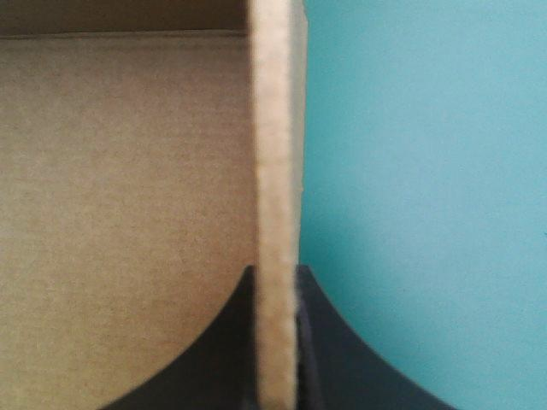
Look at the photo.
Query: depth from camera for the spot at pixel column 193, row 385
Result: 0.065 meters
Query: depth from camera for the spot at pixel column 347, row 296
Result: 0.285 meters
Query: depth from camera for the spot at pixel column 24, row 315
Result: 0.177 meters
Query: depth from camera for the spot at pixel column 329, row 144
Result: 0.323 meters
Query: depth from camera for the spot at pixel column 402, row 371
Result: 0.263 meters
